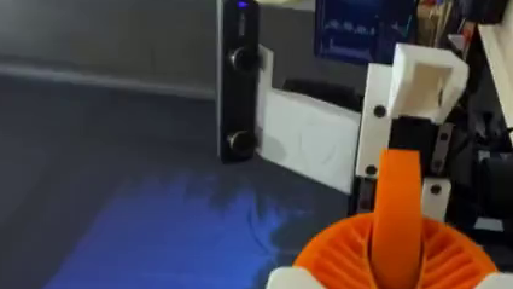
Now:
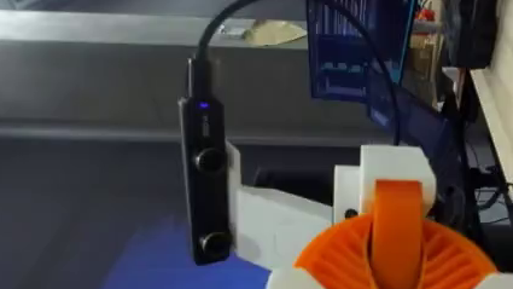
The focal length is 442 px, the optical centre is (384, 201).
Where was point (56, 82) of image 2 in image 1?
[48, 21]
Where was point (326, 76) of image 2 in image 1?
[330, 36]
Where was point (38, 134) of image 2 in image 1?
[27, 74]
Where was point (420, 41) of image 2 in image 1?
[426, 11]
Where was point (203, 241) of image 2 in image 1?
[230, 139]
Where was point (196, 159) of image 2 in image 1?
[231, 57]
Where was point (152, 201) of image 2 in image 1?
[143, 151]
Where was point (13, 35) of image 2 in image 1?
out of view
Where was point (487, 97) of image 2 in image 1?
[495, 53]
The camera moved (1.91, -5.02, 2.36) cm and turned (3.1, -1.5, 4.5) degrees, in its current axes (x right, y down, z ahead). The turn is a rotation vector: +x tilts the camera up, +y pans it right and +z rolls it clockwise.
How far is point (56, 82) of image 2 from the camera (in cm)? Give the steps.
In image 1: (48, 21)
Lens distortion: small
Corrected for the turn = (48, 21) rotated by (-3.1, 1.5, -4.5) degrees = (60, 77)
Parallax in y = 77 − 82 = -5 px, too small to triangulate
Depth ≈ 307.7 cm
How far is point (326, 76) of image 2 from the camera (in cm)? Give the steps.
In image 1: (330, 36)
Lens distortion: small
Corrected for the turn = (330, 36) rotated by (-3.1, 1.5, -4.5) degrees = (331, 67)
Parallax in y = 67 − 76 = -9 px, too small to triangulate
Depth ≈ 171.2 cm
